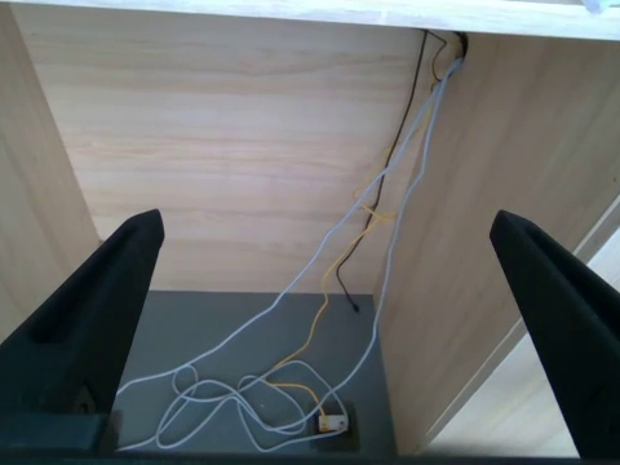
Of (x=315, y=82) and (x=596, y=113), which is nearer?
(x=596, y=113)

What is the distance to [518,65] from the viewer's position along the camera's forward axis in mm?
624

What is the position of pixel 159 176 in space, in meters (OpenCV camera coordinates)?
(-0.345, -0.125, 0.998)

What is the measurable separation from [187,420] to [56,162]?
67.3cm

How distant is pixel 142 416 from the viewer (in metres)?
1.06

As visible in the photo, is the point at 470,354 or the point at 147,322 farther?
the point at 147,322

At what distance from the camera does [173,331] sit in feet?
3.93

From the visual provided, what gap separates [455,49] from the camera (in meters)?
0.80

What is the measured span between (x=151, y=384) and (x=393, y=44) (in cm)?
97.1

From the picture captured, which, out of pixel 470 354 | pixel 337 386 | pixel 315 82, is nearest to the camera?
pixel 470 354

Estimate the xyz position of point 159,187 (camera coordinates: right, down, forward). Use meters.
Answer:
(-0.354, -0.101, 1.023)

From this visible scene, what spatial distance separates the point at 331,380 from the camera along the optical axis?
114.7cm

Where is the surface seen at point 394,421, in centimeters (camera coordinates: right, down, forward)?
(21.3, 47.8, 108.5)

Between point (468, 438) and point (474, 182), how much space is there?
50.2 cm

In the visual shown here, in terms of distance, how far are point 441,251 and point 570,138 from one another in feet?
1.19

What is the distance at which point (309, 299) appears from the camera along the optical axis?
4.237 feet

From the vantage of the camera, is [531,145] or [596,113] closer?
[596,113]

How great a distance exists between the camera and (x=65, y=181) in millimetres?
936

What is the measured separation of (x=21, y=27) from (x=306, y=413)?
1.01 m

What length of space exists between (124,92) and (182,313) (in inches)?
25.03

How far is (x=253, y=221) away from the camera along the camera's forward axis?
3.631 feet

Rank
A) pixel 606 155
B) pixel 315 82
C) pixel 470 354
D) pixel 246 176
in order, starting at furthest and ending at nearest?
pixel 246 176 > pixel 315 82 > pixel 470 354 > pixel 606 155

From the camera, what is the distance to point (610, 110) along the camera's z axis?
0.46 m
